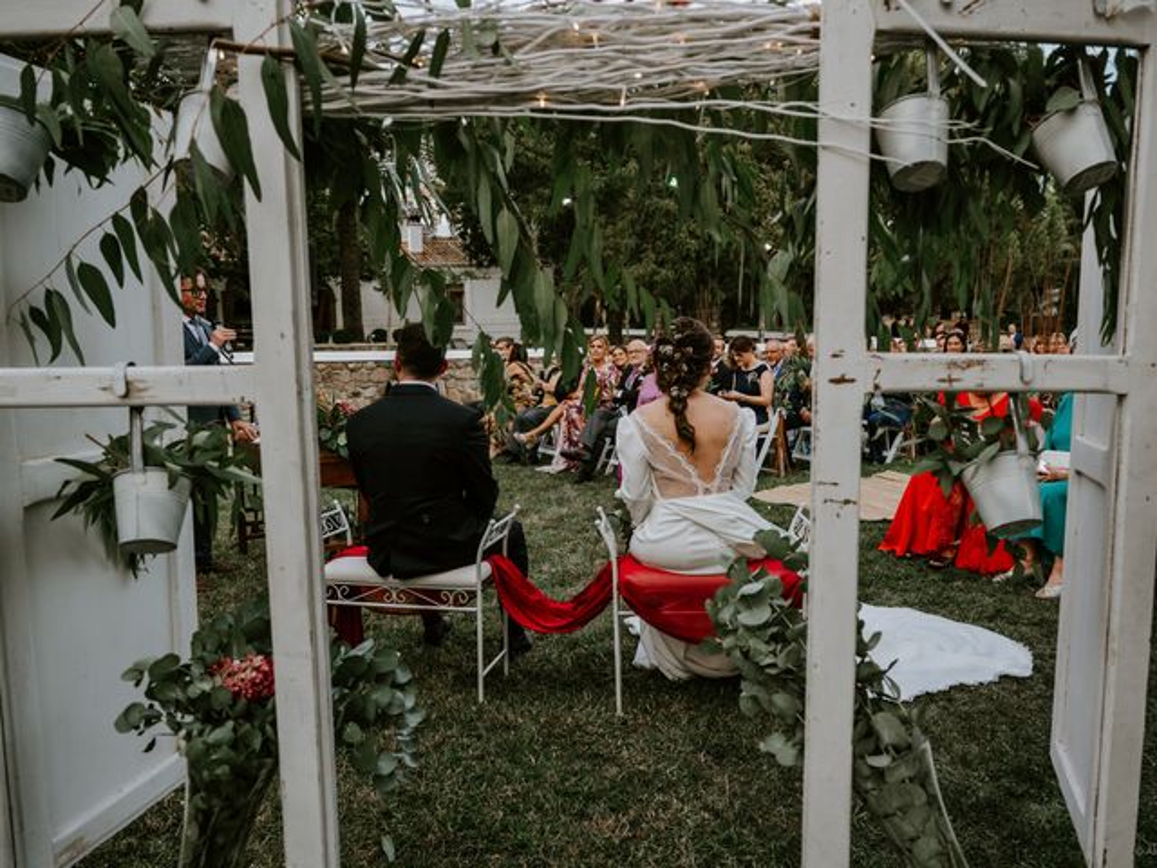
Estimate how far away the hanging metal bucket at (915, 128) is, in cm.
159.8
